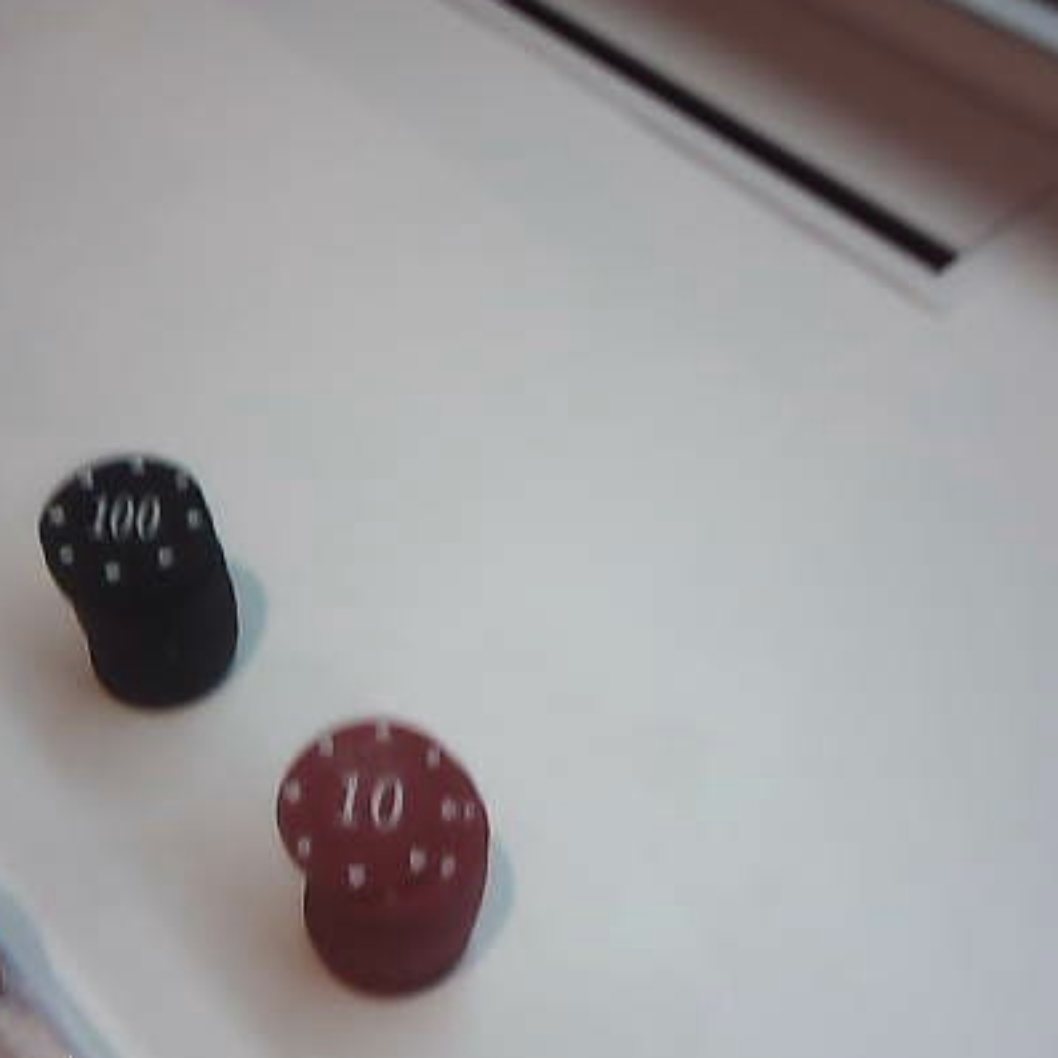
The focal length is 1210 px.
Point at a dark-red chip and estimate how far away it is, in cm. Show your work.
Location: (382, 816)
Edges: (354, 722), (428, 981)
Apparent size = sqrt((428 - 354)^2 + (981 - 722)^2) = 269 px
Physical size: about 5.9 cm
Distance from the camera = focal length * physical size / apparent size = 1210 * 5.9 / 269 = 26.5 cm
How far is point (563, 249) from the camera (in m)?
0.418
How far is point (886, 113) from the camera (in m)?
0.458
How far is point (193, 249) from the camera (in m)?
0.420
